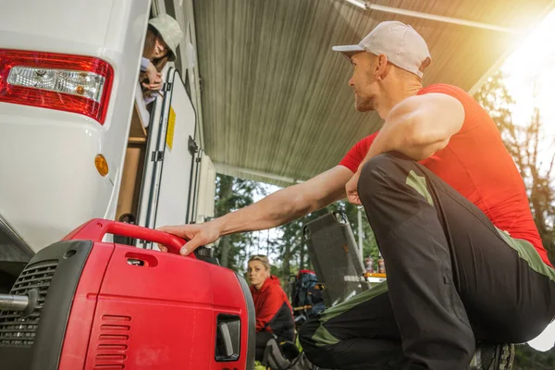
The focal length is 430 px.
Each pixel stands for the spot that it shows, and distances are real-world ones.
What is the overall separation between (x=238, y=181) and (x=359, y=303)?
56.5 feet

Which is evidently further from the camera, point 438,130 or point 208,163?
point 208,163

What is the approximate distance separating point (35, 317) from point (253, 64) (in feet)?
13.7

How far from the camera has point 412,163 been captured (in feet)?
3.36

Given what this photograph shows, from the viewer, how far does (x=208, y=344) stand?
89 centimetres

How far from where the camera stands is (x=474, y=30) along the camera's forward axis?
363cm

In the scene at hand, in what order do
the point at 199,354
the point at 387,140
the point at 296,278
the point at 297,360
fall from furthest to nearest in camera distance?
the point at 296,278, the point at 297,360, the point at 387,140, the point at 199,354

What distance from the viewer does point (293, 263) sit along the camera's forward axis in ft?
72.7

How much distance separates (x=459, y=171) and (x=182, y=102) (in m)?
1.95

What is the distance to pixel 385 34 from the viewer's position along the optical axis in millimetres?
1398

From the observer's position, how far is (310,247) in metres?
3.90

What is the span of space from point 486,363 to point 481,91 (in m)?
4.33

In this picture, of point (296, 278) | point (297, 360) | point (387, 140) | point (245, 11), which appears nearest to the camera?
point (387, 140)

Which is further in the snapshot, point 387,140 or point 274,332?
point 274,332

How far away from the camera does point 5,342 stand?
2.69 ft

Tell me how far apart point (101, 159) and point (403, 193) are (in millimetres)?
833

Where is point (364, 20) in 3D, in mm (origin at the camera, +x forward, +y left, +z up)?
(3574, -731, 1372)

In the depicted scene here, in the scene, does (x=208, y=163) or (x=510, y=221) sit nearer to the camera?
(x=510, y=221)

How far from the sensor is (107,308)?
0.79 metres

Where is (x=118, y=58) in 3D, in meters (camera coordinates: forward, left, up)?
(1.28, 0.48, 0.38)

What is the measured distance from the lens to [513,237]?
1.12m

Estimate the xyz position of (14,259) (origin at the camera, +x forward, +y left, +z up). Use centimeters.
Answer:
(110, 68, -19)

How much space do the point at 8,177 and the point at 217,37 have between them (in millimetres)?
3655
